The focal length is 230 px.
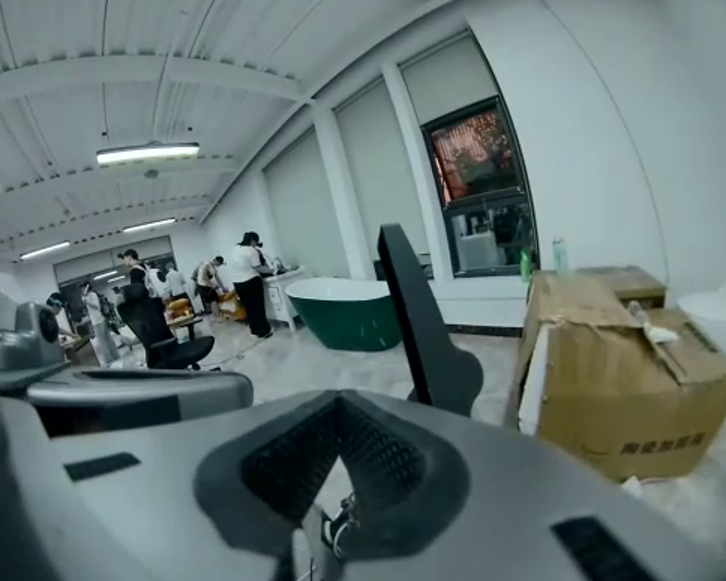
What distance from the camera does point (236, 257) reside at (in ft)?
8.41

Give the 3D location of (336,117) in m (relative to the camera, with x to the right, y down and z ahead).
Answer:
(-0.277, -2.013, 2.206)

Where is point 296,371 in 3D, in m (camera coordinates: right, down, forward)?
(-0.588, 0.733, 1.918)

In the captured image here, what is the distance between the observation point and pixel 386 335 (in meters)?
1.97

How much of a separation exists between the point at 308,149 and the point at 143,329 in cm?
271.6

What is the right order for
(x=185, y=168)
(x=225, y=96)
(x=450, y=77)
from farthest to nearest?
(x=185, y=168) > (x=225, y=96) > (x=450, y=77)

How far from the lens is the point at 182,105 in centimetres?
150.2

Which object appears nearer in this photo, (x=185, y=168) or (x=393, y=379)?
(x=393, y=379)

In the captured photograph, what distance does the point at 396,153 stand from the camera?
1.94 meters

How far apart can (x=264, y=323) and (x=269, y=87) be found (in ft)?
8.91

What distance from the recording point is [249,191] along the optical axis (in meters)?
3.50

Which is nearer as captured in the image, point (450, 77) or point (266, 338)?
point (450, 77)

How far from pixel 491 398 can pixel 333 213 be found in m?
2.36

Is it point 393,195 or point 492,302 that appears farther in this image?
point 393,195

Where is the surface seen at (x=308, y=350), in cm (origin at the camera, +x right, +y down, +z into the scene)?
(-56.5, 63.3, 228.3)

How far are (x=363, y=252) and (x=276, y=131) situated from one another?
2.20 metres

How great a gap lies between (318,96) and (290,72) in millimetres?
453

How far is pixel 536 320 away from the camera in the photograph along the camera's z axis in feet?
2.08

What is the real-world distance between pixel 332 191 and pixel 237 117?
1617 mm

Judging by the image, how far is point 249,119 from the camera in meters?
2.25

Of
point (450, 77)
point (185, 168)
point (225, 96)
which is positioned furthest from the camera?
point (185, 168)

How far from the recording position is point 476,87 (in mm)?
1336

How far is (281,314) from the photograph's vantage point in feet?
9.50
